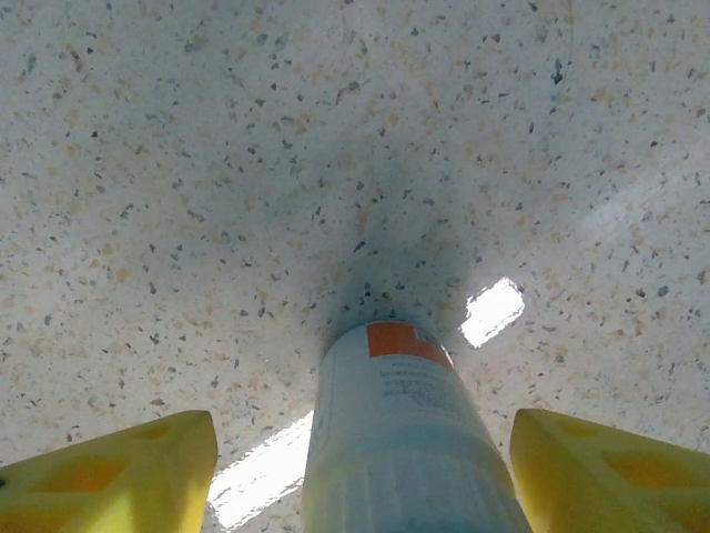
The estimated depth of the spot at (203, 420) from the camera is 9 centimeters.
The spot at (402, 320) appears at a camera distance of 14 centimeters.
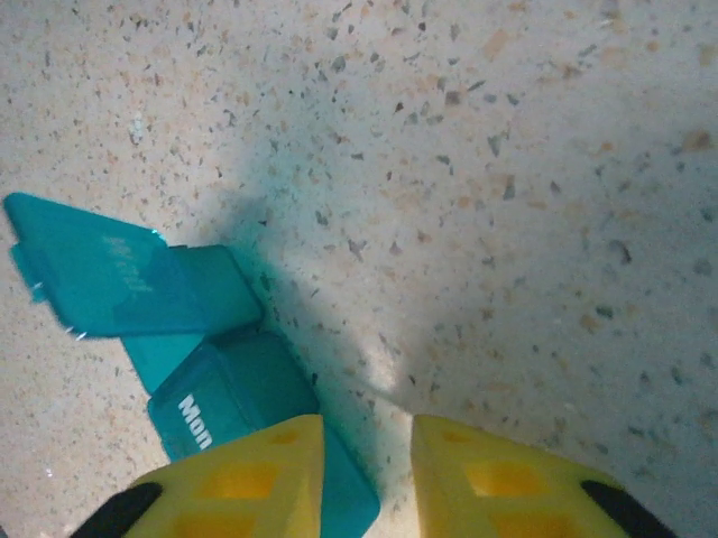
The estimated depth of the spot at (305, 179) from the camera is 11 centimeters.
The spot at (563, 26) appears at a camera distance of 7 centimeters.
